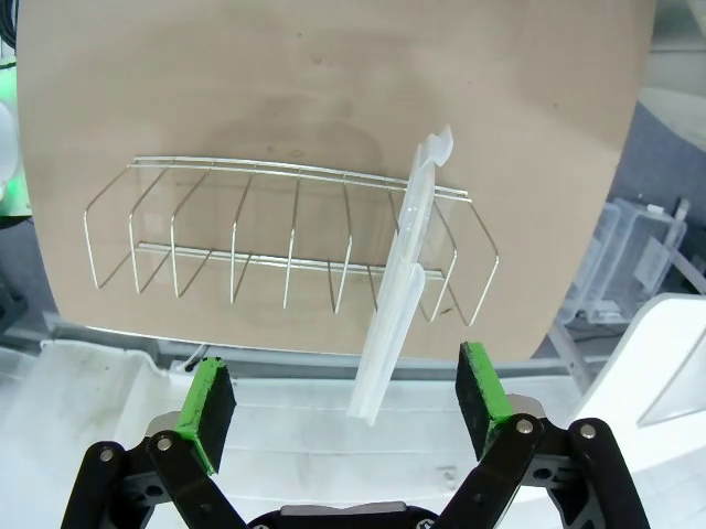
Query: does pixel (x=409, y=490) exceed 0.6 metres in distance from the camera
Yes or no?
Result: Yes.
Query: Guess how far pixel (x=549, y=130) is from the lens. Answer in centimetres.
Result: 31.9 centimetres.
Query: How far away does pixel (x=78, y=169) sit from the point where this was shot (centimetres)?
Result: It's 30.4 centimetres away.
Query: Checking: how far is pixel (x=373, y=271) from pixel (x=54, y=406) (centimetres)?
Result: Close to 147.8 centimetres.
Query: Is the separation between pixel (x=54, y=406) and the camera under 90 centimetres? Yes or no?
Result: No.
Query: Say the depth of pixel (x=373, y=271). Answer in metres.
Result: About 0.384 metres.
